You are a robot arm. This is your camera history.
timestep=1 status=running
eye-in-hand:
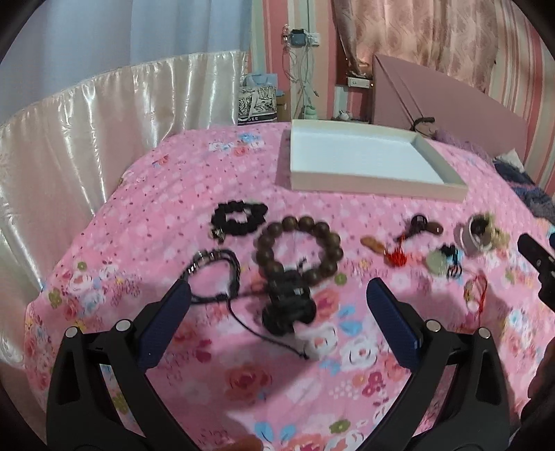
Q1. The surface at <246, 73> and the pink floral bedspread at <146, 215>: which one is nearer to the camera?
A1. the pink floral bedspread at <146, 215>

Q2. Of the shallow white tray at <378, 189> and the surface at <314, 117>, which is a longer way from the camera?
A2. the surface at <314, 117>

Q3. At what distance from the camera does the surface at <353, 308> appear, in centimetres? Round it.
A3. 18 centimetres

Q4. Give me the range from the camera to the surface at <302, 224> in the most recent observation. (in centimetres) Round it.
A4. 25 centimetres

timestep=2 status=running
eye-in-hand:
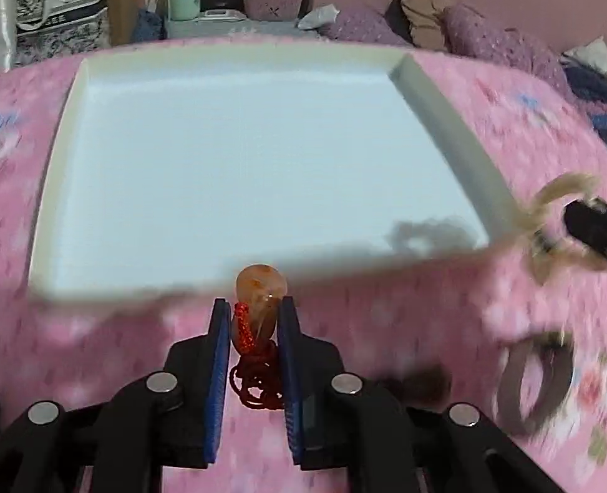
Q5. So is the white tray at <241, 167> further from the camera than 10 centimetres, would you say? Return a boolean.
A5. true

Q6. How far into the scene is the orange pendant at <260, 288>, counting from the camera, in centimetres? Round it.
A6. 13 centimetres

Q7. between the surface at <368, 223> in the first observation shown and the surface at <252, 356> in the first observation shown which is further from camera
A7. the surface at <368, 223> in the first observation shown

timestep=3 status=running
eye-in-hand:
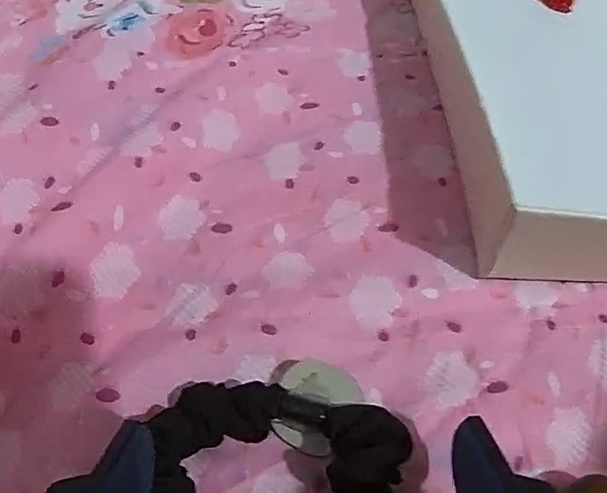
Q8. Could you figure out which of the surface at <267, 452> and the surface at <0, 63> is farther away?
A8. the surface at <0, 63>

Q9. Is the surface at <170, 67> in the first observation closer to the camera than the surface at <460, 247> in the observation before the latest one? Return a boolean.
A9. false

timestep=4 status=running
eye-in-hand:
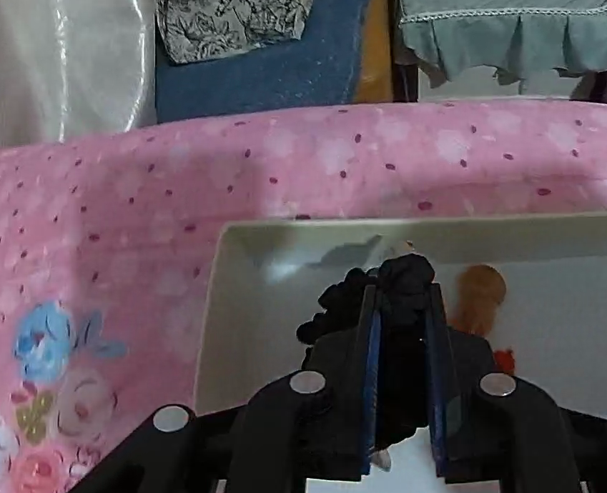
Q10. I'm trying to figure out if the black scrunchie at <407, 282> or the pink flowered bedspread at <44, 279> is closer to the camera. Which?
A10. the black scrunchie

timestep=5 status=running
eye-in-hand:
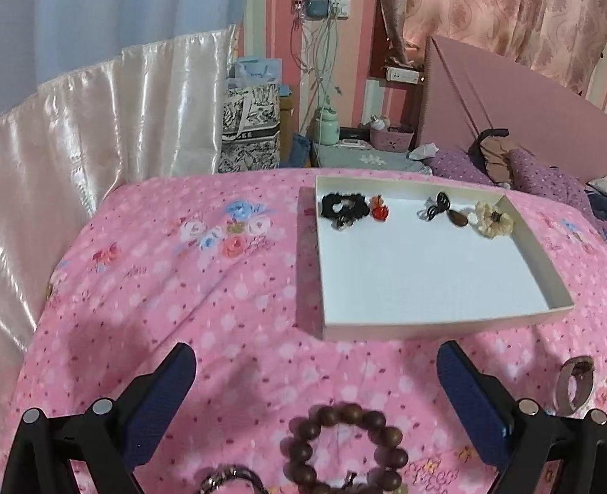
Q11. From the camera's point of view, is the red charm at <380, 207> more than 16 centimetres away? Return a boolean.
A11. true

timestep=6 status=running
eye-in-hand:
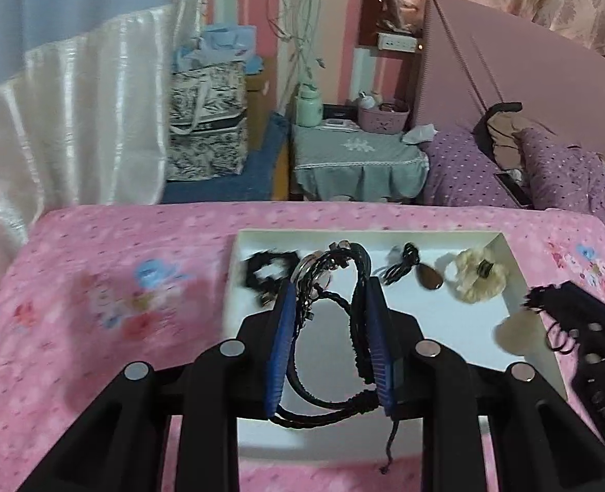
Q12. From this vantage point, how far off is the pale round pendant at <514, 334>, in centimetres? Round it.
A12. 29 centimetres

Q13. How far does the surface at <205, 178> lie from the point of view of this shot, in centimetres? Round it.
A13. 89 centimetres

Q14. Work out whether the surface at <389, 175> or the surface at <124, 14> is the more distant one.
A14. the surface at <389, 175>

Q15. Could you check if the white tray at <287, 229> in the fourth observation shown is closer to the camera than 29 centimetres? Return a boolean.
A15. true

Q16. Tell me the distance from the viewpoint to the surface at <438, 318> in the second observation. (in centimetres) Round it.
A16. 24 centimetres

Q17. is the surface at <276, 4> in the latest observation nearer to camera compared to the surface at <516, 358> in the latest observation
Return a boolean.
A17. false

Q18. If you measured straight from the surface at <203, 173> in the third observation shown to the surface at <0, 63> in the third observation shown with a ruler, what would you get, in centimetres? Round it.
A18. 12 centimetres

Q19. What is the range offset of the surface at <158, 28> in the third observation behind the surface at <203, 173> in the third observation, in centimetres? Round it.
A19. 4 centimetres

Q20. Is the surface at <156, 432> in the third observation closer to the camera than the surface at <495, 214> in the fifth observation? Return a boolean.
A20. true

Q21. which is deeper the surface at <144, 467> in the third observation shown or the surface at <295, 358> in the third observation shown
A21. the surface at <295, 358> in the third observation shown

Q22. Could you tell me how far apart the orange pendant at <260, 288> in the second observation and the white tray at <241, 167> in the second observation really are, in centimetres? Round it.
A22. 17 centimetres

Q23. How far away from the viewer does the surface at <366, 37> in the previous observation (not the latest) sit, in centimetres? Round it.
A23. 100 centimetres

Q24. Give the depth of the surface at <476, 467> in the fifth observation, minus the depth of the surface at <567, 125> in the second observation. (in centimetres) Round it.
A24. -26 centimetres

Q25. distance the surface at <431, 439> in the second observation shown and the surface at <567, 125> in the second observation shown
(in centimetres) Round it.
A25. 54 centimetres

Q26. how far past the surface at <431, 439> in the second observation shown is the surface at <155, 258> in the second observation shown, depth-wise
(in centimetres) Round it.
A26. 16 centimetres

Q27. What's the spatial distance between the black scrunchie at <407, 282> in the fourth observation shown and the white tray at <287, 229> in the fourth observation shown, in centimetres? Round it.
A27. 5 centimetres

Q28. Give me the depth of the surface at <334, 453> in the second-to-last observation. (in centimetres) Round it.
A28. 19 centimetres

